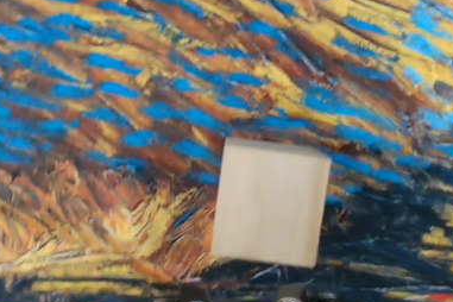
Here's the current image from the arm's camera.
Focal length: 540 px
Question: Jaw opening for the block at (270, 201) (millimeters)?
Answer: 60 millimeters.

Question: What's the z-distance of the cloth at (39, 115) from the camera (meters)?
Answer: 0.346 meters.

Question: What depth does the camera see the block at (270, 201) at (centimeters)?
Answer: 29.9 centimeters.

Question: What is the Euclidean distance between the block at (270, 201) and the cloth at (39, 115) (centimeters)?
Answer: 16.2 centimeters.

